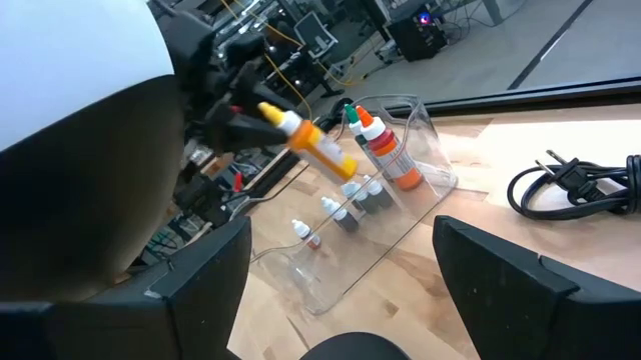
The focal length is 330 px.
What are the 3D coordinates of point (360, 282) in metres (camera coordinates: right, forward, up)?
(0.043, 0.347, -0.111)

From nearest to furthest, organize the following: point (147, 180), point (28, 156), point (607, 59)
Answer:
point (28, 156) < point (147, 180) < point (607, 59)

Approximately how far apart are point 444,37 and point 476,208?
3.64 metres

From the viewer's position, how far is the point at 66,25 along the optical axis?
0.09 m

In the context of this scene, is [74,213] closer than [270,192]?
Yes

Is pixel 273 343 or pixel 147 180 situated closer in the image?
pixel 147 180

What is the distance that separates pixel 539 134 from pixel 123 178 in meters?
0.37

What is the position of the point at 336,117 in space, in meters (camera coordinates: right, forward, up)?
(0.040, 0.806, 0.149)

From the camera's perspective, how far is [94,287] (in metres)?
0.12

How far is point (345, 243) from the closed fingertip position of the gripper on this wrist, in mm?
254

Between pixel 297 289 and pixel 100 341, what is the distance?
33.4 cm

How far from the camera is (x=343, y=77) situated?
5.28 meters

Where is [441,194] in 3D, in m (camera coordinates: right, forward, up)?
(0.136, 0.365, -0.018)

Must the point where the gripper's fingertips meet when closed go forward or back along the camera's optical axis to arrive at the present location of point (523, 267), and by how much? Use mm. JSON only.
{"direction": "back", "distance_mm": 37}

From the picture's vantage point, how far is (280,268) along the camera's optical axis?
0.33 m

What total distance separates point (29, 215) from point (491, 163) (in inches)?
14.74

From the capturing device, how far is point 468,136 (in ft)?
1.36

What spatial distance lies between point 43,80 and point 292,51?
498.9 cm

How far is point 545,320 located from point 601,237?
0.22 meters

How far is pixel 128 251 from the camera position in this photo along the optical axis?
0.428ft

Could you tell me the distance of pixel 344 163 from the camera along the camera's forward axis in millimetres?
344

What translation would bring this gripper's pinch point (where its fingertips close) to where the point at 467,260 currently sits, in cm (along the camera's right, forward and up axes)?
(3.2, -1.6, -0.5)

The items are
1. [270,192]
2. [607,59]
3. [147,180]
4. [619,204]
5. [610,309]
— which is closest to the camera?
[610,309]

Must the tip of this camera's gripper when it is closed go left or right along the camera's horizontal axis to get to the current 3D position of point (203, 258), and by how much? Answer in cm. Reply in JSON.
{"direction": "left", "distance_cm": 3.7}

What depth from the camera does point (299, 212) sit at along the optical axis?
1.877 ft

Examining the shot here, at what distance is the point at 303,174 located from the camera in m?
0.71

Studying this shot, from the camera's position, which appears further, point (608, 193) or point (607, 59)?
point (607, 59)
